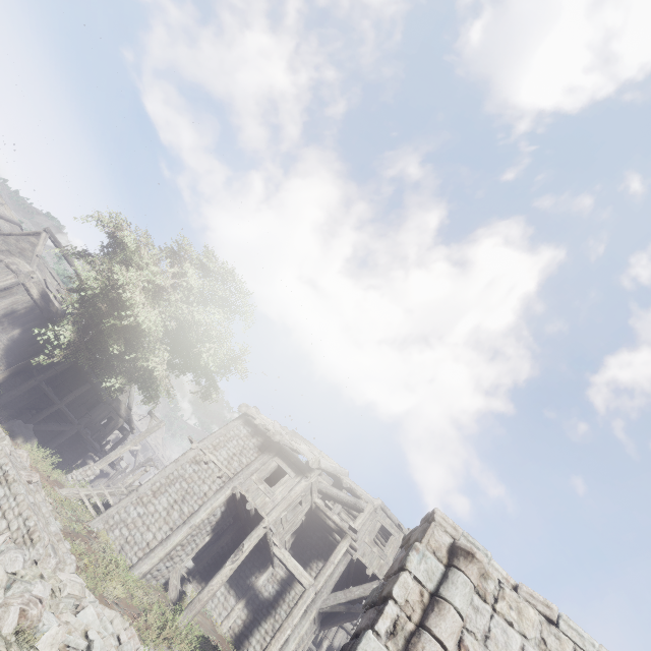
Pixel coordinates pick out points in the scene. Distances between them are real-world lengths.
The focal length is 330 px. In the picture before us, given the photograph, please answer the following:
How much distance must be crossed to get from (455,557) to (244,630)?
12.8 metres

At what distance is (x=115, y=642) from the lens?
6.63 meters

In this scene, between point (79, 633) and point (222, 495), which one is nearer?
point (79, 633)

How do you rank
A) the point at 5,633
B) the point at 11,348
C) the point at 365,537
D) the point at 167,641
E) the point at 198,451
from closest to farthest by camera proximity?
the point at 5,633 < the point at 167,641 < the point at 198,451 < the point at 365,537 < the point at 11,348

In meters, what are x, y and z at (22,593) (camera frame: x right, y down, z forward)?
(-5.28, 4.68, 5.68)

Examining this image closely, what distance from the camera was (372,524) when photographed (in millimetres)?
17906

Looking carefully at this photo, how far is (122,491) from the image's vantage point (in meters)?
15.9

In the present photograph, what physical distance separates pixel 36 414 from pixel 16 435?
6.14 metres

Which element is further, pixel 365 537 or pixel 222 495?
pixel 365 537

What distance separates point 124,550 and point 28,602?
26.1ft

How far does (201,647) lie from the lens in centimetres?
1076

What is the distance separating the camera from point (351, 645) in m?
7.03

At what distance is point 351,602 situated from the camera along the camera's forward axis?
55.1 ft

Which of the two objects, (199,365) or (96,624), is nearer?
(96,624)

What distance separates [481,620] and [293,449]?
36.1 ft

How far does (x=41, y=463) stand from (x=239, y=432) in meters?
8.52

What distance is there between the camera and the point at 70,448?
2484 cm

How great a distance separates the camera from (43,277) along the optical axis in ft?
65.0

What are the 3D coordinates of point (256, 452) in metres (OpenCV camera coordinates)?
(-3.33, 6.14, 15.79)

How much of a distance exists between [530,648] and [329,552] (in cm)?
1251

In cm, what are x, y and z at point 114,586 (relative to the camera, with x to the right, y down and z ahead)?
(-613, 758, 946)

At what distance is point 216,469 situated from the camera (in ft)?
48.9

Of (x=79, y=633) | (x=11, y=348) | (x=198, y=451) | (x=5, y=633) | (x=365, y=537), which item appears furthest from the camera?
(x=11, y=348)
